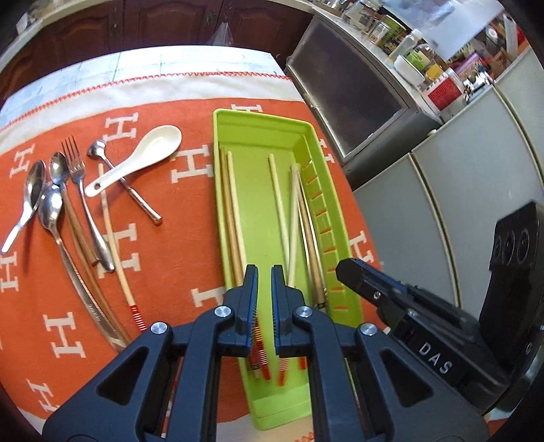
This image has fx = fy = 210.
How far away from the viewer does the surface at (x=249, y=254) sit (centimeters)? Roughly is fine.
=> about 20 centimeters
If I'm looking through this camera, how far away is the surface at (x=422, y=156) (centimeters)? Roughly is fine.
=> about 44 centimeters
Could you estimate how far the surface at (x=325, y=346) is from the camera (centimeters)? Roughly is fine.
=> about 6 centimeters
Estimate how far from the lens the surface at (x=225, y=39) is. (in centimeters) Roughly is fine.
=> about 61 centimeters
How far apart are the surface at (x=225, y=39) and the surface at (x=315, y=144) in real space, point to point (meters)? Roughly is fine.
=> about 0.76 meters
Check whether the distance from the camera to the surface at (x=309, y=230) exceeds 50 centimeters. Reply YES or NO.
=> NO
